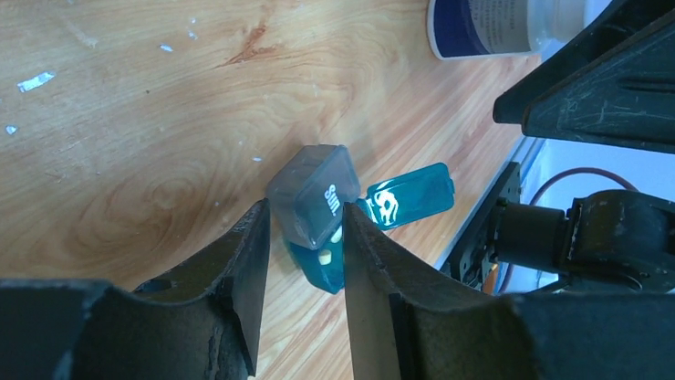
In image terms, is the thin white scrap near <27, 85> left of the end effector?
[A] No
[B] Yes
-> [B]
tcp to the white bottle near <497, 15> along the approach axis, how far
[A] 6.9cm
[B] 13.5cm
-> [B]
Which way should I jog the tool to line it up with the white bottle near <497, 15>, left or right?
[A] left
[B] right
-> [B]
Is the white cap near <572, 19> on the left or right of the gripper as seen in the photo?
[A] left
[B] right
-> [B]
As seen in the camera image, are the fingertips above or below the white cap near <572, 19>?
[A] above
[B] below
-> [B]
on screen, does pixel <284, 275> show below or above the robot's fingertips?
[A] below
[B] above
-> [A]
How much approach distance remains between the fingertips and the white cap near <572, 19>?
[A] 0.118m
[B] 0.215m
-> [A]
